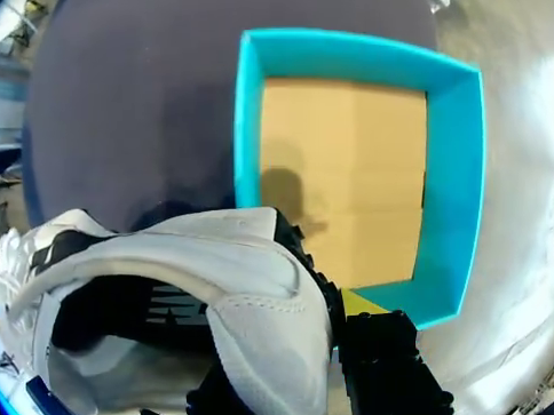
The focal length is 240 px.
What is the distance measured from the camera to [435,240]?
32.6 centimetres

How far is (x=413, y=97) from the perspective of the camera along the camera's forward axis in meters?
0.323

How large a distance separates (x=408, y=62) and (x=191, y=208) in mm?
368

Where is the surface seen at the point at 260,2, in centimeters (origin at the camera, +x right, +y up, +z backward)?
(-4.8, 33.9, -29.6)

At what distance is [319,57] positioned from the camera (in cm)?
24.4

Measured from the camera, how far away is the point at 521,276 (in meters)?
1.347

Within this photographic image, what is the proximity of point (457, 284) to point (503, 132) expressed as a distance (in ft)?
5.569

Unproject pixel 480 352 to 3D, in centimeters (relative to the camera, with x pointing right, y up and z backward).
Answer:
(207.3, -164.2, -153.4)

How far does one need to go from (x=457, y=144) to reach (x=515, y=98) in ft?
6.220

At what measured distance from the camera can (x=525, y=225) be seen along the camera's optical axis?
124.0cm

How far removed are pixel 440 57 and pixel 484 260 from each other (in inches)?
72.69

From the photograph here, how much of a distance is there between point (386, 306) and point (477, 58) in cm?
180.0

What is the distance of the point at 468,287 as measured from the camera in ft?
4.361

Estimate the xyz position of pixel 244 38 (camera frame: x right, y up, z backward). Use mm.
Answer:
(-39, 162, -191)

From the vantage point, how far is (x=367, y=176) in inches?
13.95

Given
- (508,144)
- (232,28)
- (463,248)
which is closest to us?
(463,248)

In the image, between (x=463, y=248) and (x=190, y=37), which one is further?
(x=190, y=37)

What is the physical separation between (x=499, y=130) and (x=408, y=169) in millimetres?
1590

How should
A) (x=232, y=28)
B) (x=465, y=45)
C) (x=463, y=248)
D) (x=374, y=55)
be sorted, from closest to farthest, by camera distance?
(x=374, y=55) → (x=463, y=248) → (x=232, y=28) → (x=465, y=45)

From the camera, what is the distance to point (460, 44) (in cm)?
96.8

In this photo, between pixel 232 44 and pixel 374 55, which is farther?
pixel 232 44

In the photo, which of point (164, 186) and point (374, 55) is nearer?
point (374, 55)

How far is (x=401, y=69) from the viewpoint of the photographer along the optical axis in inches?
9.71
